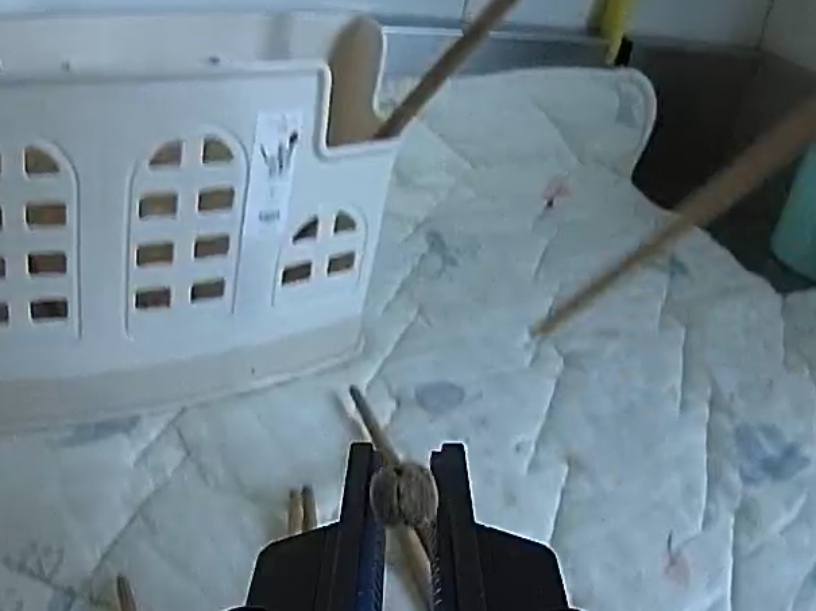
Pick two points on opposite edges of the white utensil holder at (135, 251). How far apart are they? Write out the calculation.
Physical span: about 15.7 cm
Edge pixels: (147, 16), (151, 412)
Apparent span = sqrt((151 - 147)^2 + (412 - 16)^2) = 396 px
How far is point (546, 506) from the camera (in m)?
0.315
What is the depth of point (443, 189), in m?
0.524
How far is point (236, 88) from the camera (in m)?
0.271
